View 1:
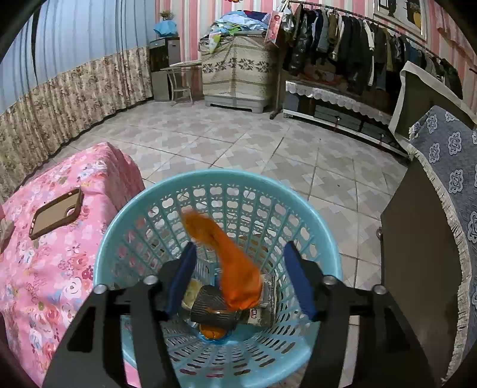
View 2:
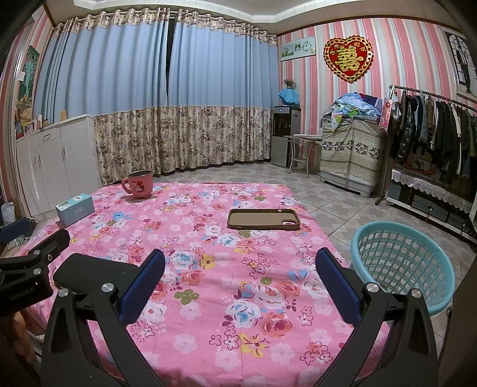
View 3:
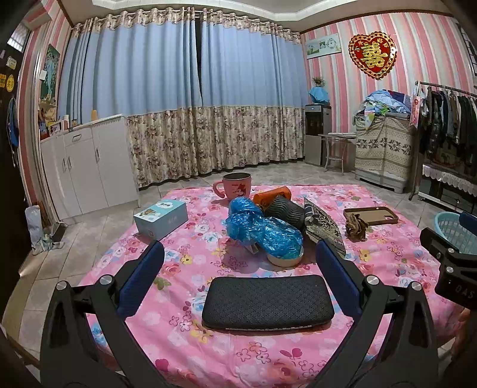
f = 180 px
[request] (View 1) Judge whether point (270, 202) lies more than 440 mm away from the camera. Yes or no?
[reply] no
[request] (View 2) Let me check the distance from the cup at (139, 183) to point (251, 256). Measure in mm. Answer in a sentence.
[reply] My estimate is 378 mm.
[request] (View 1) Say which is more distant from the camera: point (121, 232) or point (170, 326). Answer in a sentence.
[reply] The farther one is point (170, 326).
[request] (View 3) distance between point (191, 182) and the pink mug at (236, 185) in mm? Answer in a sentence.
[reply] I'd say 1919 mm.
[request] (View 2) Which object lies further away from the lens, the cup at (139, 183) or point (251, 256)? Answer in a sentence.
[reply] The cup at (139, 183) is more distant.
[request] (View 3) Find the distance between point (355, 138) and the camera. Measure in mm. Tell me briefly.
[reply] Looks like 2110 mm.
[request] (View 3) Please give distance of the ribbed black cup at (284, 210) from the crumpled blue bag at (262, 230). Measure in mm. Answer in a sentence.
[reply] That's roughly 69 mm.
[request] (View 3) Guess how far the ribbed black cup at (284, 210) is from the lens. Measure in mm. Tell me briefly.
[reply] Roughly 323 mm from the viewpoint.
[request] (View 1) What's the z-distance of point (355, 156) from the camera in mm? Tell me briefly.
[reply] Roughly 1284 mm.
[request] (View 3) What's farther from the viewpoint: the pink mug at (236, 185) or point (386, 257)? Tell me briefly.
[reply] the pink mug at (236, 185)
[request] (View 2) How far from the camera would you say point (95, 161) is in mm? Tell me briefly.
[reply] Looks like 1470 mm.
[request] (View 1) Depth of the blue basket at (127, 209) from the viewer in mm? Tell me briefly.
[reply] Somewhere near 184 mm.
